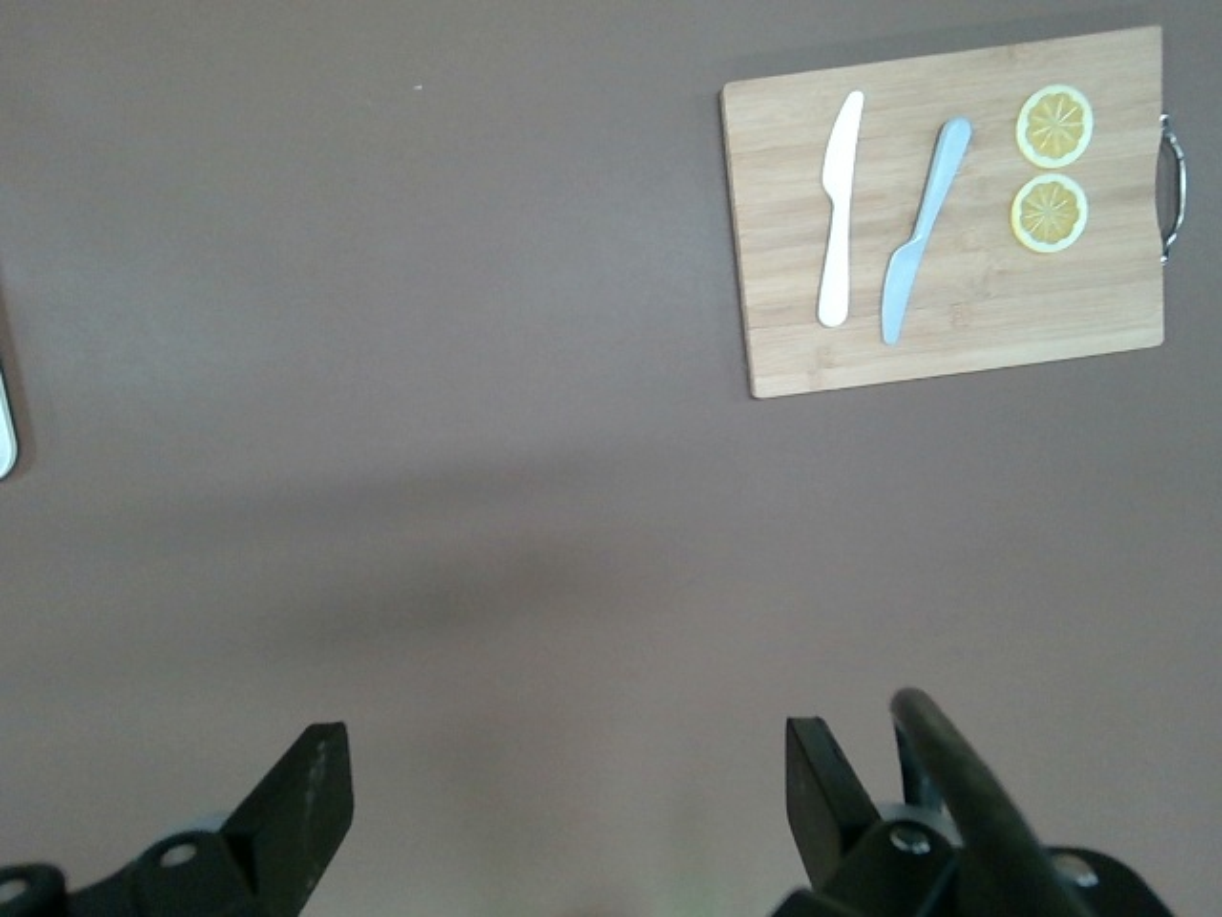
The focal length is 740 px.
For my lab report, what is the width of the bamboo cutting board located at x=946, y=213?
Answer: 0.328 m
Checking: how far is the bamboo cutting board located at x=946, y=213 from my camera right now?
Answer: 0.563 m
